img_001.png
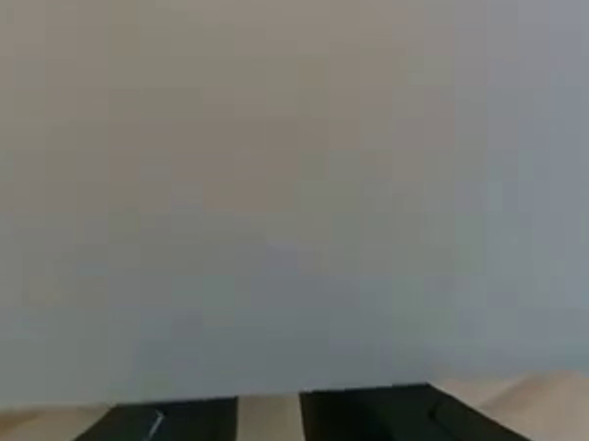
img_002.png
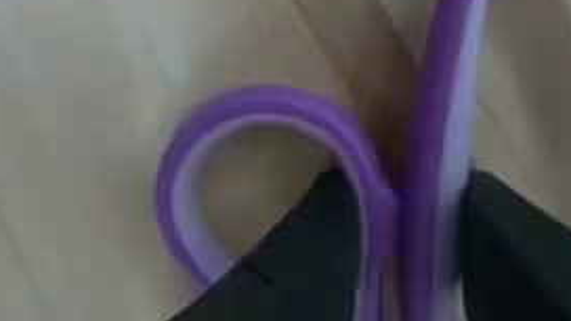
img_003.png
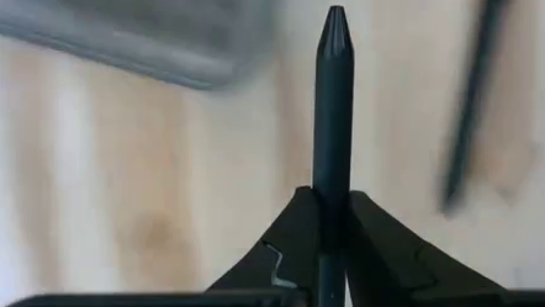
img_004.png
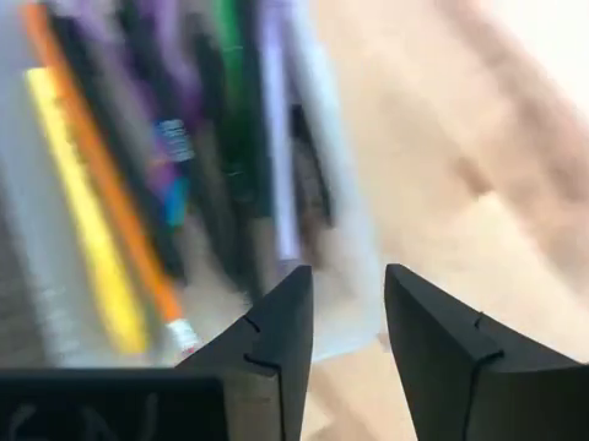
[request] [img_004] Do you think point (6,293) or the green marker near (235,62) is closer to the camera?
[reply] The green marker near (235,62)
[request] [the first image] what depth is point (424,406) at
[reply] 73 millimeters
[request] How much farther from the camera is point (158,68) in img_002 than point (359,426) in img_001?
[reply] 20 millimeters
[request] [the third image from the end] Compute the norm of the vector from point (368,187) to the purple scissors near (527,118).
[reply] 26 millimeters
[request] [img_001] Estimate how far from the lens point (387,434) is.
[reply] 68 millimeters
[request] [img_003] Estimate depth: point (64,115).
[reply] 189 millimeters
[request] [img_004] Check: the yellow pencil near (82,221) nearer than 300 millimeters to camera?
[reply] Yes
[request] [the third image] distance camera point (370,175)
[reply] 192 millimeters
